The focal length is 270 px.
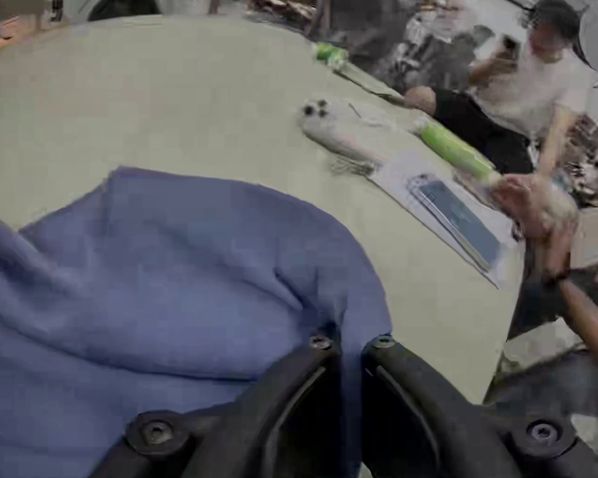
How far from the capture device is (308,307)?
0.428 feet

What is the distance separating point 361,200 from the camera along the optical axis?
10.55 inches

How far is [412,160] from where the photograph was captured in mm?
362

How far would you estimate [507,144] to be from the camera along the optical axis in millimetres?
694

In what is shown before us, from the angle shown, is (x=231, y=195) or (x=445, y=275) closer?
(x=231, y=195)

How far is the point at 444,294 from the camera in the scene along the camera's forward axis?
0.224 meters

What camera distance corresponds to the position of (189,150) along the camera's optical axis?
22.9cm

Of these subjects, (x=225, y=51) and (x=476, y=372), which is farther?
(x=225, y=51)

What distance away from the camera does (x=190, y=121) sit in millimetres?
255

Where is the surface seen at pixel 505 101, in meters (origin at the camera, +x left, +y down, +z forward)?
(-0.728, -0.486, 0.661)

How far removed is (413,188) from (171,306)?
11.67 inches

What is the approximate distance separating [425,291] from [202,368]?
19.2 cm

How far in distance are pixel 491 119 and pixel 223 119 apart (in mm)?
960

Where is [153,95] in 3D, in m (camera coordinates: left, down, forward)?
(0.184, -0.163, 0.263)

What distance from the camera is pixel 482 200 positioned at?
1.177 ft

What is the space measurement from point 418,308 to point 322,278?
0.407 feet

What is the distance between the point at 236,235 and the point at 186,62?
0.371 metres

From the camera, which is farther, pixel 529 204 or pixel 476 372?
pixel 529 204

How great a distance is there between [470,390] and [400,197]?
218 millimetres

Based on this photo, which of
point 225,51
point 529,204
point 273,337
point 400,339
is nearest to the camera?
point 273,337

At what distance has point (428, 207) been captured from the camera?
29.6 cm

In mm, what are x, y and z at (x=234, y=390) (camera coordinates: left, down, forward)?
(33, 71, 113)

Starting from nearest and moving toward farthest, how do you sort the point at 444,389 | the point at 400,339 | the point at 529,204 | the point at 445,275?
1. the point at 444,389
2. the point at 400,339
3. the point at 445,275
4. the point at 529,204
